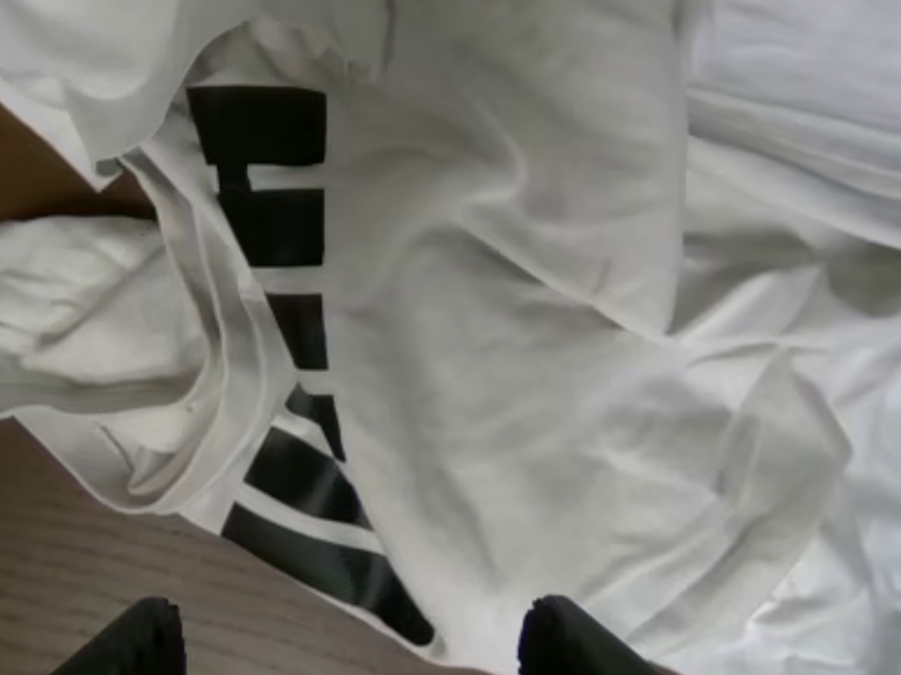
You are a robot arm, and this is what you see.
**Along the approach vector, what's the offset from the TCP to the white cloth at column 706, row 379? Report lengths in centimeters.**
About 17.2cm.

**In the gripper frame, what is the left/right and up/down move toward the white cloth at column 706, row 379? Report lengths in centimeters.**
Right by 12.6cm, down by 5.1cm.

